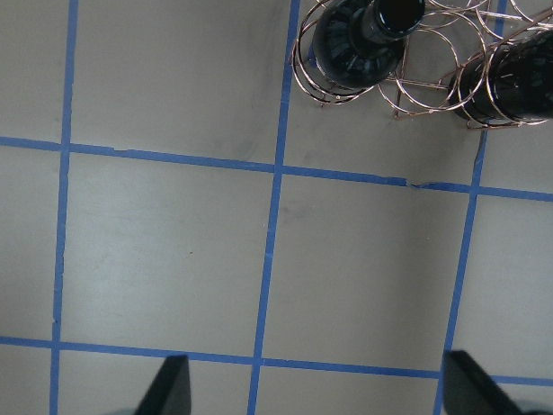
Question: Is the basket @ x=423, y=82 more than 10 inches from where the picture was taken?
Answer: yes

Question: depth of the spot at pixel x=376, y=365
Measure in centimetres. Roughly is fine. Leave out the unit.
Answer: 52

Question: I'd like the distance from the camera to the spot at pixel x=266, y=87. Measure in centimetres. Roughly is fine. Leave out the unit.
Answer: 47

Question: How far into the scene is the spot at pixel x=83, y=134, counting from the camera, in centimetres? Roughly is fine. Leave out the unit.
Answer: 48

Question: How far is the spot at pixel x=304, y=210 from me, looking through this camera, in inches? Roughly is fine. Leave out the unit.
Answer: 19

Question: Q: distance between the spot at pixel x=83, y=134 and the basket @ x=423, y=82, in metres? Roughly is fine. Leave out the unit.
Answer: 0.39

